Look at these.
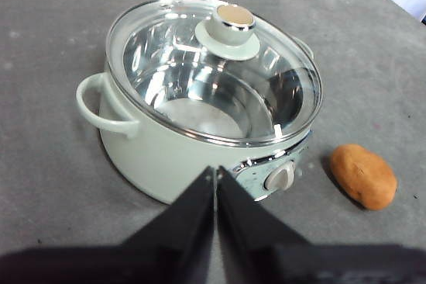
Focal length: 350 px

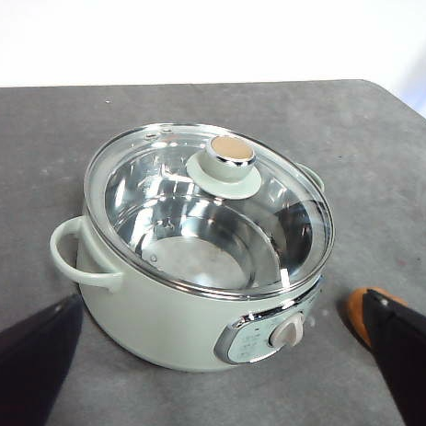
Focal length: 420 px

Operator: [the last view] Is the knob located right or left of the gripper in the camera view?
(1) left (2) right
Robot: 2
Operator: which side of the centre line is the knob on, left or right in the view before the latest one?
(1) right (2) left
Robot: 1
